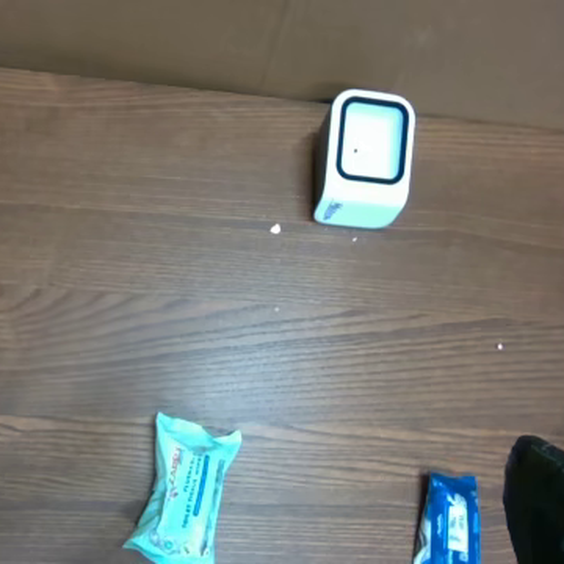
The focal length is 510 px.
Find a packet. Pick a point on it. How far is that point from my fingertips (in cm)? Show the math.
Where the fingertips would meet: at (226, 463), depth ≈ 9.5 cm
Packet: at (451, 524), depth ≈ 46.4 cm
Forward = object depth - fingertip depth = 46.4 - 9.5 = 36.9 cm
Right of the fingertips ≈ 20.3 cm
Down from the fingertips ≈ 18.7 cm
Distance = √(forward² + right² + down²) = √(36.9² + 20.3² + 18.7²) = 46.1 cm
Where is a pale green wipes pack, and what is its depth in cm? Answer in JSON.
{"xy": [173, 538], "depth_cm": 41.8}
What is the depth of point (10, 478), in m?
0.446
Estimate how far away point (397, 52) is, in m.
0.538
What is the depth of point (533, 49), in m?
0.524
